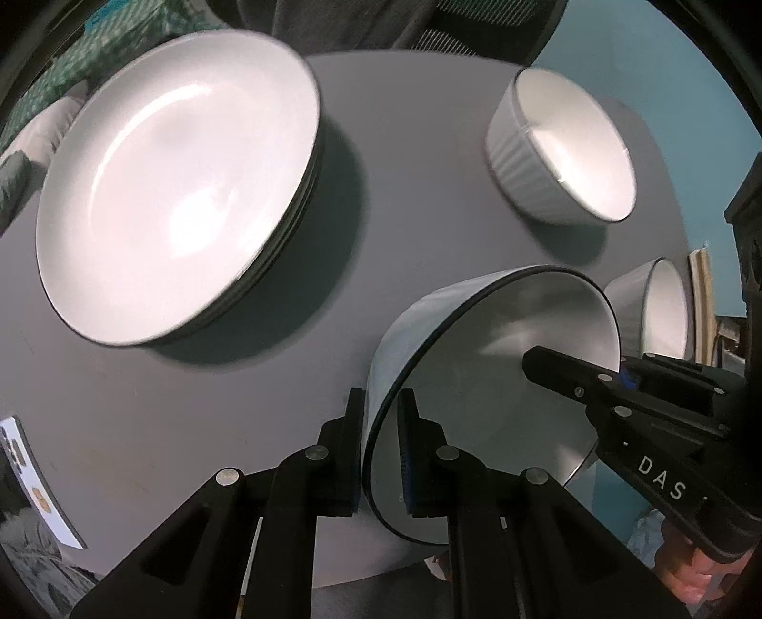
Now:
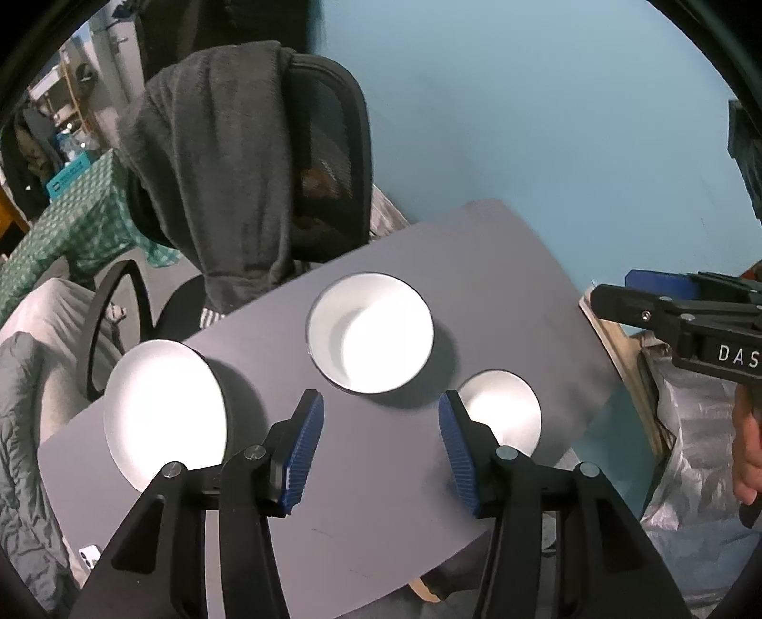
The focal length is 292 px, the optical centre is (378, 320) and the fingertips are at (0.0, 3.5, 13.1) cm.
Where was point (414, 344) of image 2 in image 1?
[611, 190]
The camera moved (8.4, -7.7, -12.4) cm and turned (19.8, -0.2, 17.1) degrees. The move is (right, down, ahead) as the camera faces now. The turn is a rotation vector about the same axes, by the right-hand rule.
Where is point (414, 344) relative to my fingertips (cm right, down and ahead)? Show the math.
In image 1: (611, 190)
Lens distortion: too large to triangulate
Estimated depth ≈ 27.4 cm
Right of the camera = (x − centre x) × depth / focal length = (414 − 378) × 27.4 / 292 = 3.4 cm
Down from the camera = (y − centre y) × depth / focal length = (344 − 320) × 27.4 / 292 = 2.3 cm
From the fingertips = (right, down, depth) − fingertips = (3.4, 2.3, 27.4) − (0.0, 3.5, 13.1) = (3.4, -1.2, 14.3) cm
Between the fingers? no
